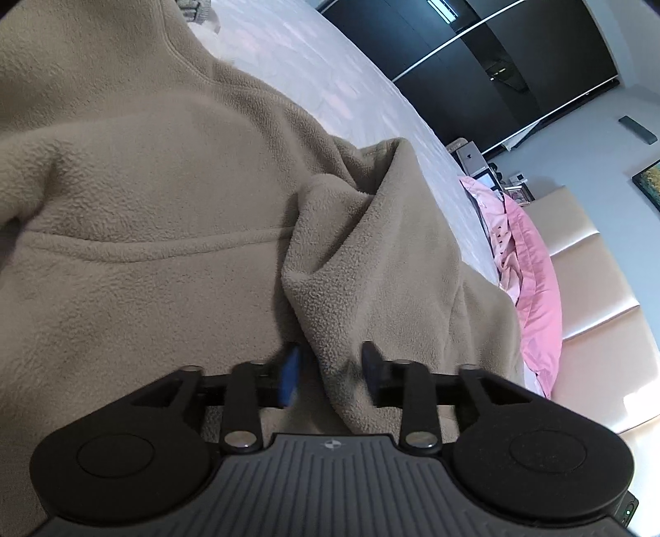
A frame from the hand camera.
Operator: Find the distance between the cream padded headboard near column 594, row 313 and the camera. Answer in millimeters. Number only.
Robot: 933
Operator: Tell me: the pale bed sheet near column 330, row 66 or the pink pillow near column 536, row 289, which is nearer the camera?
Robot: pale bed sheet
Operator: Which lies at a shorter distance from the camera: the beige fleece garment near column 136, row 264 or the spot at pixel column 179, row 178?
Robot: beige fleece garment near column 136, row 264
